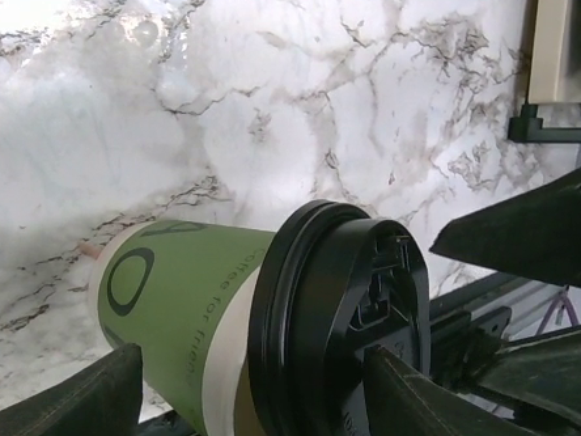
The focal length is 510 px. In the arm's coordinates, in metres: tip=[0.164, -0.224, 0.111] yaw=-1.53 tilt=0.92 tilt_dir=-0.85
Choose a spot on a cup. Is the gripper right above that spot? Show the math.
Cup: pixel (254, 324)
Going straight down, the gripper lands at: (252, 355)
Offset right in the picture ≈ -0.008 m
Offset up in the picture ≈ 0.015 m
Picture right, in the arm's axes = (cos(yaw), sin(yaw)) = (cos(-1.53), sin(-1.53)) = (0.041, -0.999)
Picture up, in the arm's axes = (-sin(yaw), cos(yaw)) = (0.999, 0.041)
Move = offset right · picture right + offset up · picture up = -0.008 · (0.041, -0.999) + 0.015 · (0.999, 0.041) = (0.015, 0.009) m
New position = tip + move = (0.164, -0.224) + (0.015, 0.009) = (0.179, -0.215) m
Distance to move = √(0.015² + 0.009²) = 0.017 m
Lined up (within 0.02 m)? 0.017 < 0.02, so yes
